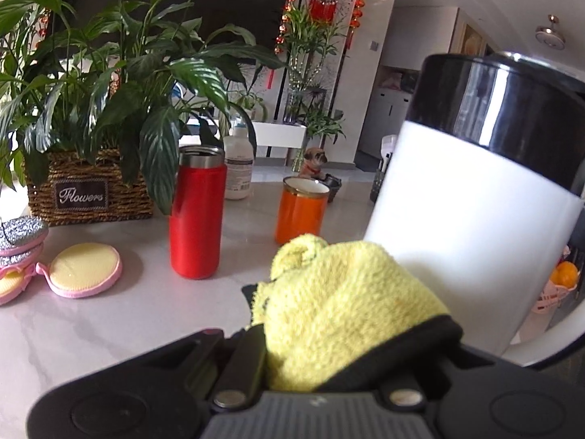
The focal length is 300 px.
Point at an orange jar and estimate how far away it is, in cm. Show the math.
Position in the image: (303, 200)
Edges: (279, 209), (323, 215)
Size in the image = sqrt((323 - 279)^2 + (215 - 209)^2) = 44 px
True size: about 6.9 cm
Depth = focal length * true size / size in the image = 300 * 6.9 / 44 = 47.0 cm
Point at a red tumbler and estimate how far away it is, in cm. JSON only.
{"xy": [198, 203], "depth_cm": 31.0}
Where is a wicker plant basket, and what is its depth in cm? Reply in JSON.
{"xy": [79, 191], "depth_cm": 35.6}
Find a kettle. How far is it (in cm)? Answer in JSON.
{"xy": [496, 161], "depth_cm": 10.8}
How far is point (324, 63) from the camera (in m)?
2.20
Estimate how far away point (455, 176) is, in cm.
11.9
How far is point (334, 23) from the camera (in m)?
2.03
